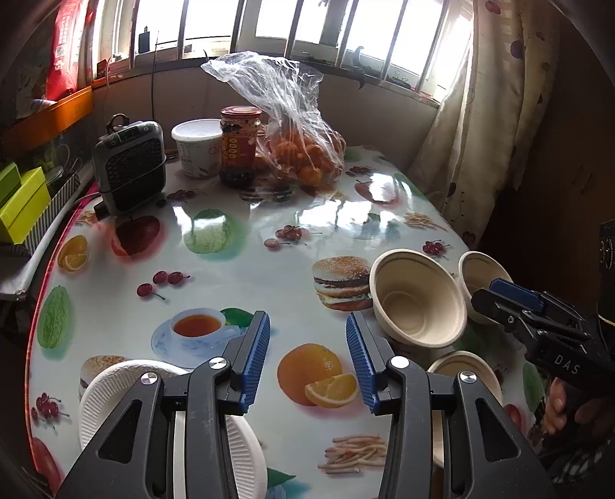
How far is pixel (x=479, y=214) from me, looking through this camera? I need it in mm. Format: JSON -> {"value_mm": 506}
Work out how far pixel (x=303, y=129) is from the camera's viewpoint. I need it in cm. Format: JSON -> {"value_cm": 39.2}
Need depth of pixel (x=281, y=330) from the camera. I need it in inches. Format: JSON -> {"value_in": 9.3}
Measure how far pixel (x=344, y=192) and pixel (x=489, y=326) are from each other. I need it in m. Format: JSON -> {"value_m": 0.354}
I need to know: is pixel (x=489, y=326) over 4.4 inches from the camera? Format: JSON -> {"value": true}
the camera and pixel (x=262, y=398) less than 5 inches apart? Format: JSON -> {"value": false}
